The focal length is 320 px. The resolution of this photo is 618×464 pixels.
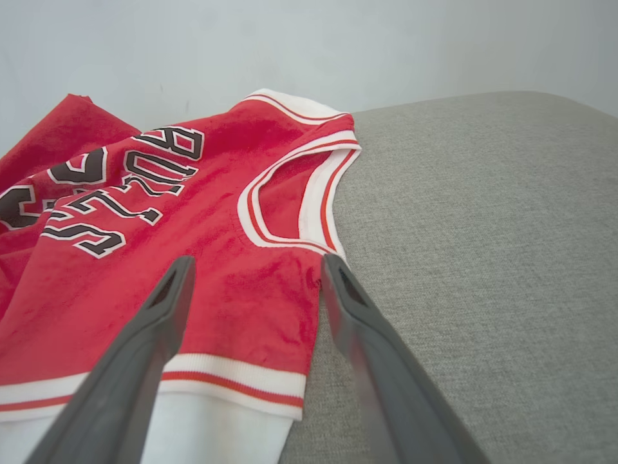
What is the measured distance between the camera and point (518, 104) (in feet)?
1.22

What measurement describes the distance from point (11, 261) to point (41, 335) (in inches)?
2.72

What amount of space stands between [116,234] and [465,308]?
0.677 feet

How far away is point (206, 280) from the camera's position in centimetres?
16.1

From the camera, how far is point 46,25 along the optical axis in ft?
1.46

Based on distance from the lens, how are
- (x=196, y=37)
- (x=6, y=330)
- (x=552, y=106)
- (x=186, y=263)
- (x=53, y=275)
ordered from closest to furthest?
(x=186, y=263), (x=6, y=330), (x=53, y=275), (x=552, y=106), (x=196, y=37)

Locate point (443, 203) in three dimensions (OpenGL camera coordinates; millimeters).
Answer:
(87, 18, -220)

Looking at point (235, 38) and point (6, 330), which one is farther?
point (235, 38)

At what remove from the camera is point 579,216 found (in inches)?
8.05

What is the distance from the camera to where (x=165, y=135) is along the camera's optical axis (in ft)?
0.81

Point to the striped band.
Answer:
[230, 380]

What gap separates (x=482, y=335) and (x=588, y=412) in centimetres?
4.4

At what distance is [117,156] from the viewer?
9.15 inches

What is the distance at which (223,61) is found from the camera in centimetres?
51.1

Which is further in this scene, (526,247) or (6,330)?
(526,247)

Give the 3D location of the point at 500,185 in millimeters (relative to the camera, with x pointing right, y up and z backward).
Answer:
(129, 31, -233)

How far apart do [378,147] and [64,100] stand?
0.28 m

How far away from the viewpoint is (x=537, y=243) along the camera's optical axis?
187 mm
